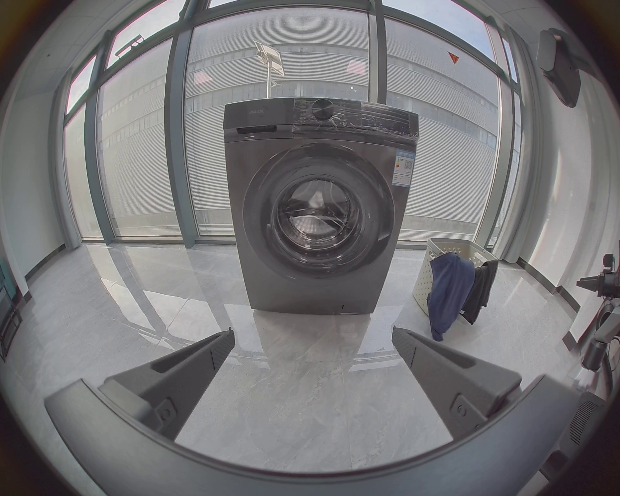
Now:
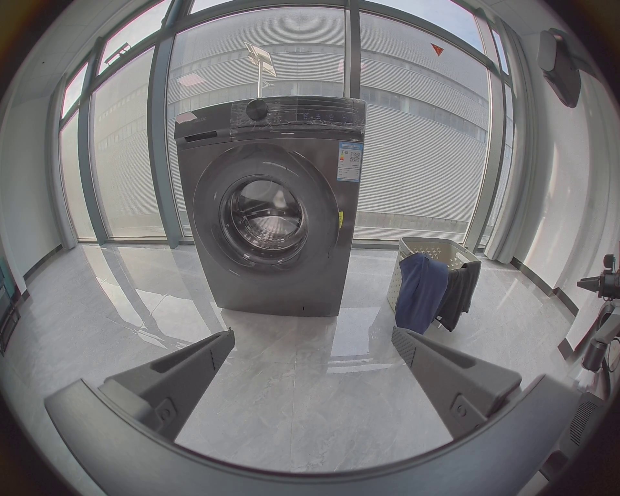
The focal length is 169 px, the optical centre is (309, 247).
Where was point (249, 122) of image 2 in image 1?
[314, 121]
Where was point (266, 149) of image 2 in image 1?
[329, 149]
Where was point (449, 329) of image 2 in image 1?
[471, 322]
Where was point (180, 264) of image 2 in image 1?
[199, 264]
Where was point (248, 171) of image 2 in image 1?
[307, 170]
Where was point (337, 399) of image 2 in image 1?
[385, 391]
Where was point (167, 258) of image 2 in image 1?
[182, 258]
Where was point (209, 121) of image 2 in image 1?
[265, 114]
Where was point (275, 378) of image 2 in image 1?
[324, 377]
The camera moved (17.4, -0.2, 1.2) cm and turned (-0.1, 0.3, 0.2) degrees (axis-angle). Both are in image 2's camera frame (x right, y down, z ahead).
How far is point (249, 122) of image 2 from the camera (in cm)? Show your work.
In image 1: (314, 121)
Lens distortion: too large to triangulate
Depth by eye: about 38.1 cm
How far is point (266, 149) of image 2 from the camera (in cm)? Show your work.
In image 1: (329, 149)
Lens distortion: too large to triangulate
Depth by eye: about 42.6 cm
